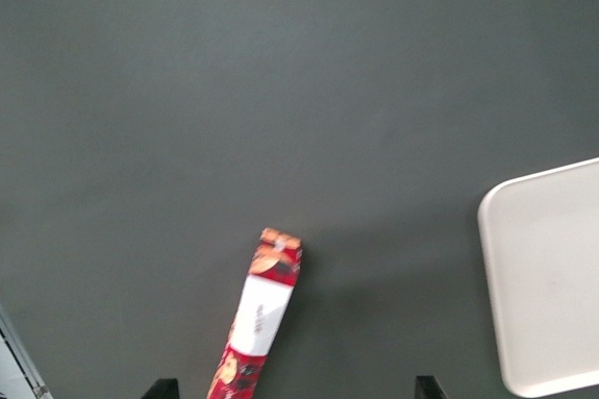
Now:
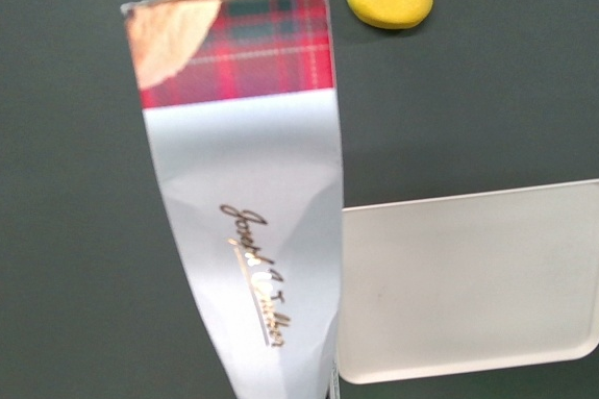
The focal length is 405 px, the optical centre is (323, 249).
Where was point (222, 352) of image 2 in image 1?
moved
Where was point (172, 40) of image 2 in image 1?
moved
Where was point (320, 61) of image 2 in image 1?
moved
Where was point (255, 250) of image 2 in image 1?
moved
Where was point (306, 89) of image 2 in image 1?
moved
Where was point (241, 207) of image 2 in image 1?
moved
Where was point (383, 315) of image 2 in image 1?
[558, 307]
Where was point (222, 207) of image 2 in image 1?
moved
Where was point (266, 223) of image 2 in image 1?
moved
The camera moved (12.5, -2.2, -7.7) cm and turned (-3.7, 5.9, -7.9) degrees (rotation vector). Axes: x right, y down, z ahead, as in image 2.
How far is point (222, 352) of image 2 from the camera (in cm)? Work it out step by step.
Match in image 1: it moved, so can't triangulate
Depth ≈ 9.2 cm
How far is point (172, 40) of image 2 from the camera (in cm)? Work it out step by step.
Match in image 1: it moved, so can't triangulate
Depth ≈ 7.4 cm
